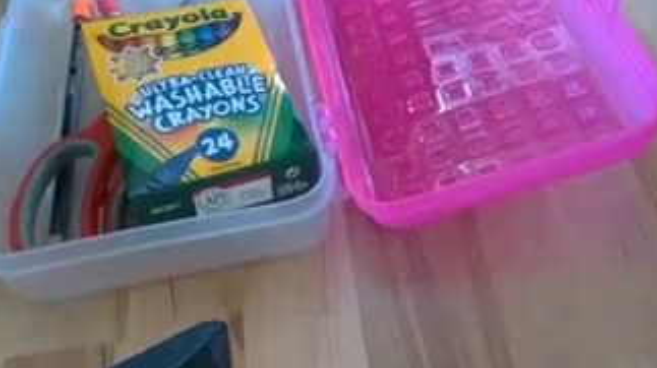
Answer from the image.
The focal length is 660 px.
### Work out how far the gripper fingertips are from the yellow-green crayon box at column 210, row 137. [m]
0.178 meters

